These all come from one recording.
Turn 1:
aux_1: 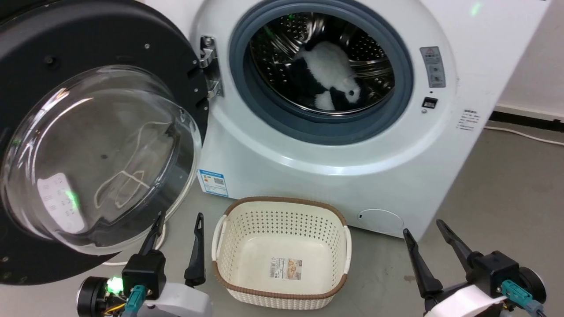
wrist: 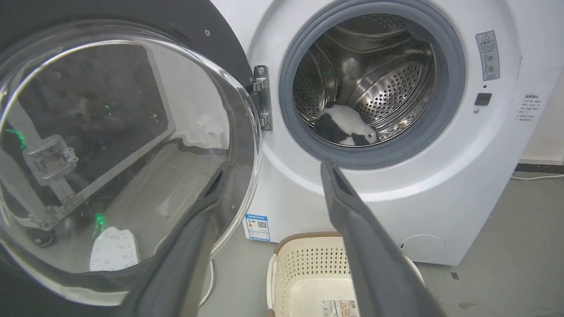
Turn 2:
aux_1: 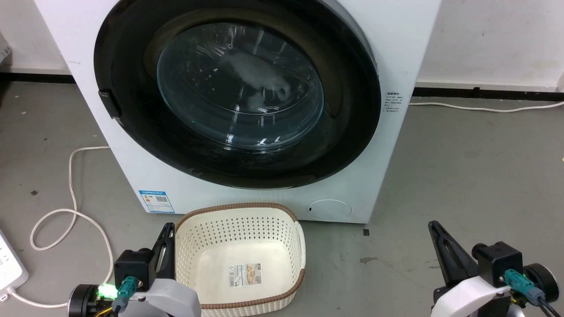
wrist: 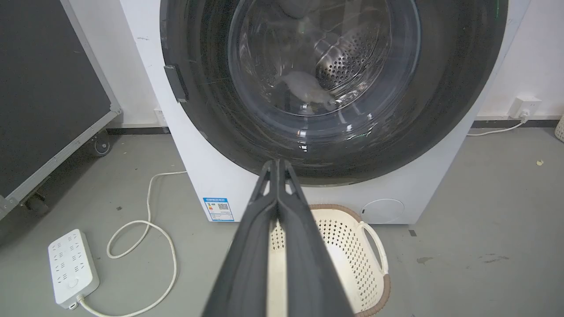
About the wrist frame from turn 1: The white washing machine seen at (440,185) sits 452mm from the camera.
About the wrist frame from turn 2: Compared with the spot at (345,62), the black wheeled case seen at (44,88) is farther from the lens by 342mm.
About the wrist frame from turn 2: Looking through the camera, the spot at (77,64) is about 847mm away.
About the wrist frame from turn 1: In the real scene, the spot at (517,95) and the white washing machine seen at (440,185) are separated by 209mm, point to point.
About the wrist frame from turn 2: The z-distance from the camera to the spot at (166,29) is 311mm.
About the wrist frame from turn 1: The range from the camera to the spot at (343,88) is 779mm.
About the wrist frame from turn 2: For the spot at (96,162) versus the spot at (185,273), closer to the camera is the spot at (185,273).
